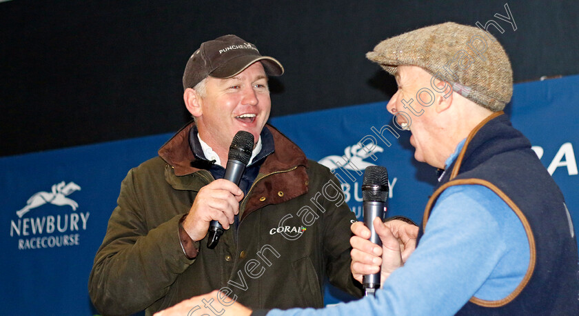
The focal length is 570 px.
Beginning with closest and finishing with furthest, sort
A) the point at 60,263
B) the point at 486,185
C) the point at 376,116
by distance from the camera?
1. the point at 486,185
2. the point at 376,116
3. the point at 60,263

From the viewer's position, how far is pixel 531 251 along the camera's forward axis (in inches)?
40.8

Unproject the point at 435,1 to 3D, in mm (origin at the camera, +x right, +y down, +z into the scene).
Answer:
(833, -892, 3223)

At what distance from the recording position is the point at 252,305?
195cm

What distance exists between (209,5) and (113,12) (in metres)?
0.79

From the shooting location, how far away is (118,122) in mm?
4004

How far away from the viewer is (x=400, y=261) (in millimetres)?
1585

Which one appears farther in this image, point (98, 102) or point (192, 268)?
point (98, 102)

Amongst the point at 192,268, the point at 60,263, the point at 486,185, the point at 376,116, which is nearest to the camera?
the point at 486,185

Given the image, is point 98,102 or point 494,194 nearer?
point 494,194

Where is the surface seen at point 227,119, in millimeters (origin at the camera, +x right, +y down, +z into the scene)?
(-241, -151, 2189)

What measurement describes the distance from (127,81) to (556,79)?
2768mm

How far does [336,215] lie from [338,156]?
2.85ft

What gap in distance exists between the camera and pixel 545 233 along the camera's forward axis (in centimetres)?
106

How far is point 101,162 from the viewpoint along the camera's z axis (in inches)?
138

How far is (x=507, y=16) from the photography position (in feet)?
10.0

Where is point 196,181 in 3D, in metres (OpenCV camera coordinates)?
(-0.34, 0.09, 2.09)

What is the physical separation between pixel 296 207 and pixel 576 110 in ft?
4.44

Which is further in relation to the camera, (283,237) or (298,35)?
(298,35)

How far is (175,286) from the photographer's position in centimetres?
197

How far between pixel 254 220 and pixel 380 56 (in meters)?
0.88

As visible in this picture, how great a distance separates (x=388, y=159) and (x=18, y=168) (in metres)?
2.42

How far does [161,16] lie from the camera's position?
3.97 metres
